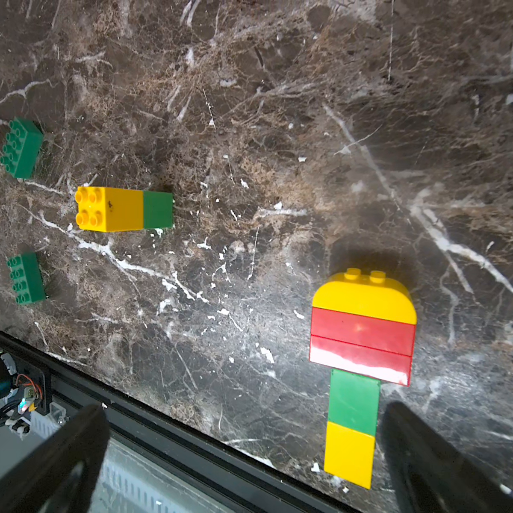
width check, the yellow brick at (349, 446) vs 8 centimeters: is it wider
no
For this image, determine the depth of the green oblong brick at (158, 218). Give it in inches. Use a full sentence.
The distance between the lens and the green oblong brick at (158, 218) is 10.6 inches.
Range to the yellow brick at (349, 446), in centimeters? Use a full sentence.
The camera sees the yellow brick at (349, 446) at a depth of 20.2 centimeters.
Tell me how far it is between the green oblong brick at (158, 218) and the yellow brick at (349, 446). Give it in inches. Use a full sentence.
The vector from the green oblong brick at (158, 218) to the yellow brick at (349, 446) has a length of 9.0 inches.
